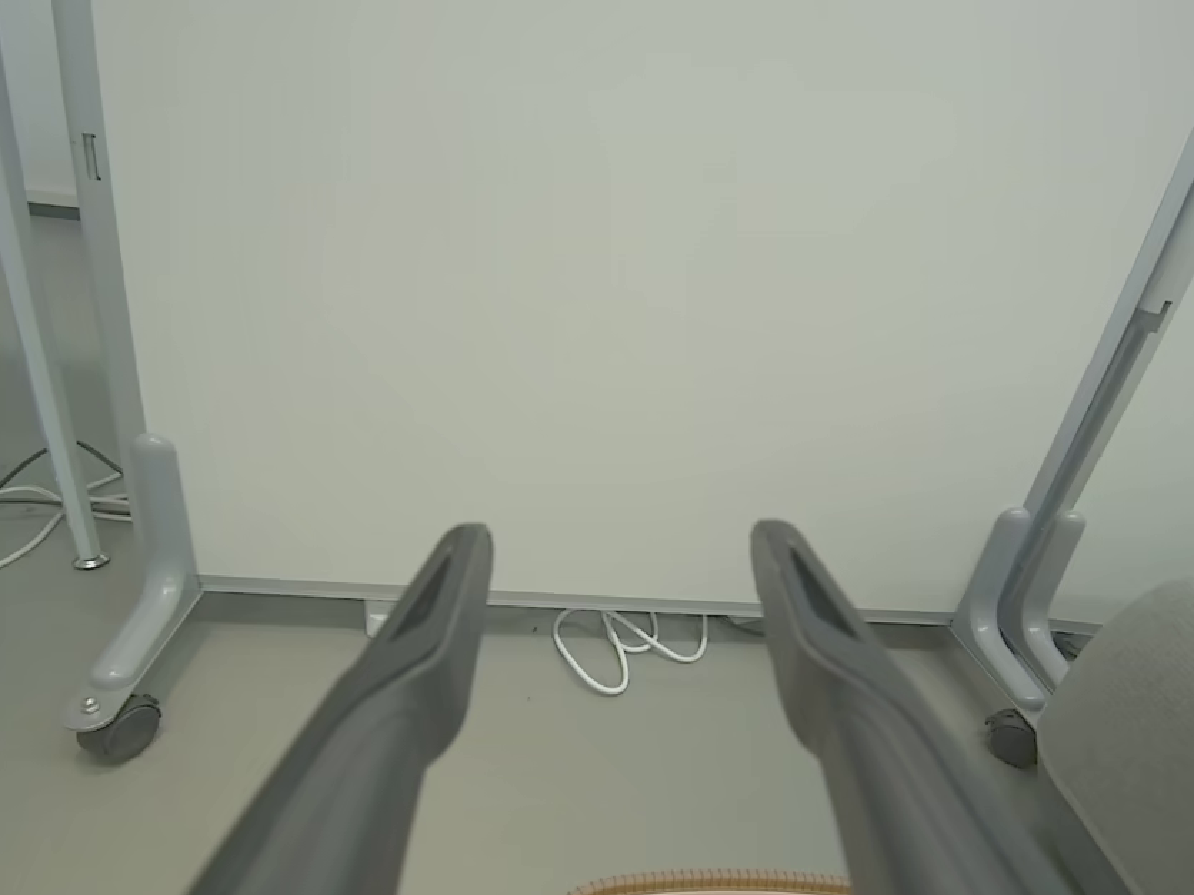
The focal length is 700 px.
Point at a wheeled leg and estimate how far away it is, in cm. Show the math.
Pixel: (114, 718)
Edge pixels: (105, 756), (178, 470)
Size in pixels = √((178 − 105)² + (756 − 470)²) = 295 px
Physical size ≈ 27.5 cm
Depth = focal length × physical size / size in pixels = 700 × 27.5 / 295 = 65.3 cm
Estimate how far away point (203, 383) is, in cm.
65.5
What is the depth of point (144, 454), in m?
0.673
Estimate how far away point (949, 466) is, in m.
0.799
